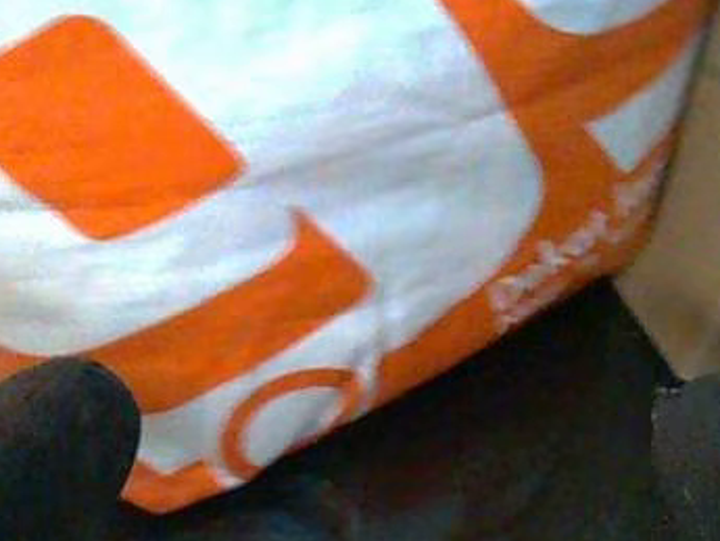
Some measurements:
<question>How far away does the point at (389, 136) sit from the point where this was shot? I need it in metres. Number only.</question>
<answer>0.248</answer>
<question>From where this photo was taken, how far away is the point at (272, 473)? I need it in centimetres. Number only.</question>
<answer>32.2</answer>
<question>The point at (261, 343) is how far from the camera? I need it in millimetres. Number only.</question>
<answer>270</answer>
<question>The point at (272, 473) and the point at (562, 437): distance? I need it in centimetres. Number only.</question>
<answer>11.8</answer>
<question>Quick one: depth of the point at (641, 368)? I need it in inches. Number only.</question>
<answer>14.7</answer>
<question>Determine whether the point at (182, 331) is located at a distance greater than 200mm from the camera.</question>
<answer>Yes</answer>
